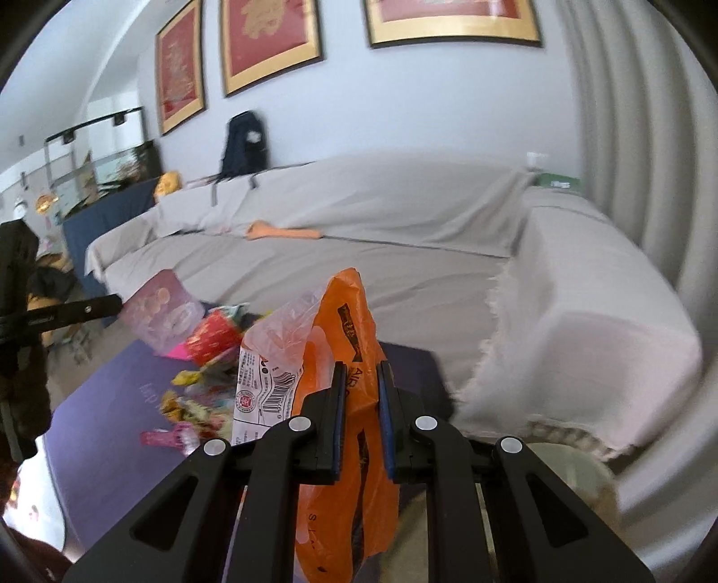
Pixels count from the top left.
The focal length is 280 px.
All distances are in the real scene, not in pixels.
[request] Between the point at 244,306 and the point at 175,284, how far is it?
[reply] They're about 32.8 cm apart.
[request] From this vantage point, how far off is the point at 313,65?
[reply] It's roughly 91.8 cm from the lens.
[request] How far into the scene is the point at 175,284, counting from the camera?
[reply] Estimated at 22.3 cm.
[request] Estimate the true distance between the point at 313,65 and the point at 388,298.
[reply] Somewhere around 116.0 cm.
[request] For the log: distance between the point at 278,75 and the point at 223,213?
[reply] roughly 78.8 cm
